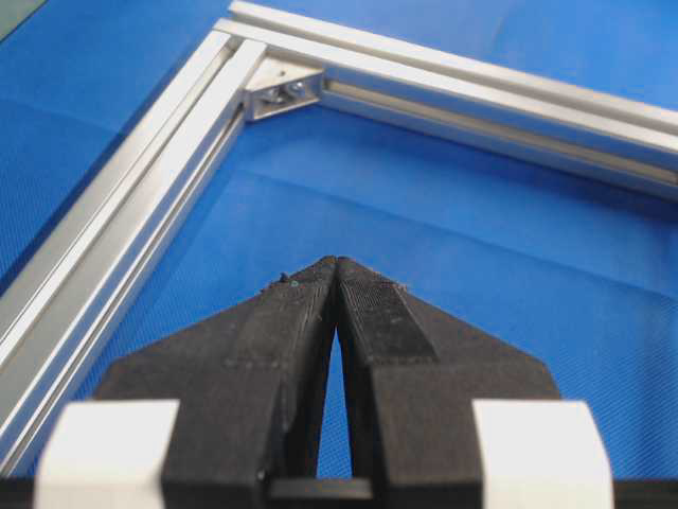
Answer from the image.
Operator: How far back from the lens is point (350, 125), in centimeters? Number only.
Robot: 33.2
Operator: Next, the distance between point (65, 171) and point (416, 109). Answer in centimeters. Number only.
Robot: 16.6
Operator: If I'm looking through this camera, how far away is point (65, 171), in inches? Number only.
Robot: 11.7
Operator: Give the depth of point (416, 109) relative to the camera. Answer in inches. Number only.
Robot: 12.9
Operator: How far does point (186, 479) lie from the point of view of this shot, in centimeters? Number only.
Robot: 6.3
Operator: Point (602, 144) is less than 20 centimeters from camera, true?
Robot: No
